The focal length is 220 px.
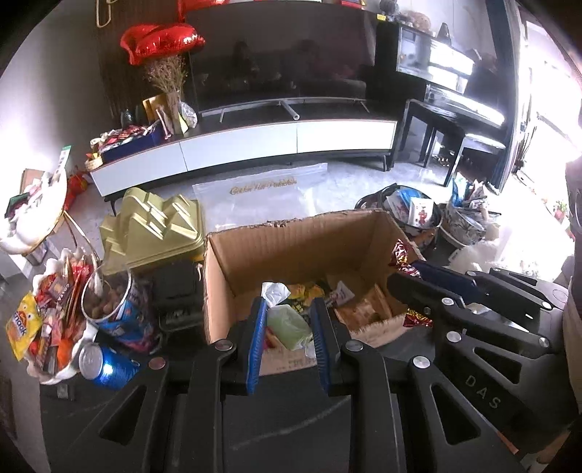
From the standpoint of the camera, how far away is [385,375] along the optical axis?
0.060 meters

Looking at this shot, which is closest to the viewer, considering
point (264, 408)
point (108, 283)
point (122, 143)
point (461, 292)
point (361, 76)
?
point (461, 292)

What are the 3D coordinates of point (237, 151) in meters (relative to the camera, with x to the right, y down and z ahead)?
(-0.284, -0.536, 1.149)

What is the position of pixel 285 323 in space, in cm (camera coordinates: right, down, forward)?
(-0.2, 4.2, 11.8)

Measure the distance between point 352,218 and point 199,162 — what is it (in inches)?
44.42

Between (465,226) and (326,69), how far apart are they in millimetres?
1312

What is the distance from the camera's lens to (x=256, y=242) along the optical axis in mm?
281

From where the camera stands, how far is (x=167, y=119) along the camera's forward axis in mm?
1003

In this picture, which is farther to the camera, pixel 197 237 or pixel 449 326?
pixel 197 237

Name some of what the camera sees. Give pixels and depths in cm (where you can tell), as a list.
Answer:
- foil candy [402,255]: 13.9 cm
- pale green packet [287,324]: 11.7 cm
- gold lid [156,229]: 29.6 cm
- open cardboard box [291,251]: 30.9 cm
- blue can [102,368]

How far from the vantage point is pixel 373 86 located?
121.1 cm

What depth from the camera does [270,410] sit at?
9.90 inches

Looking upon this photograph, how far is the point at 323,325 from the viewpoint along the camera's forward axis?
9.5 centimetres

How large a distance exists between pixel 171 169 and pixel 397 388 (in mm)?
1368

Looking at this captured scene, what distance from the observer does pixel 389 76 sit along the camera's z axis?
105.9 centimetres

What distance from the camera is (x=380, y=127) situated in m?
1.167

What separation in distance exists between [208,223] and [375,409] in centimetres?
35.3
